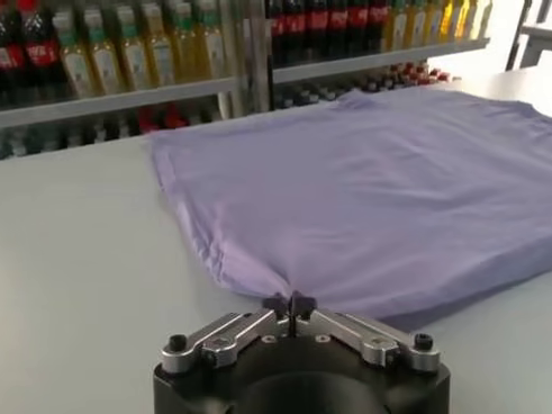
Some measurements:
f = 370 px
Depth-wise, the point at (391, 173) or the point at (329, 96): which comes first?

the point at (391, 173)

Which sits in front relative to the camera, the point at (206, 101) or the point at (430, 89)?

the point at (430, 89)

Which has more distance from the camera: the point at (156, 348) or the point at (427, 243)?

the point at (427, 243)

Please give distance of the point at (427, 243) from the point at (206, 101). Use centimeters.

~111.0 centimeters

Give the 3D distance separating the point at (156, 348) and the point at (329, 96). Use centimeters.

~119.5 centimeters

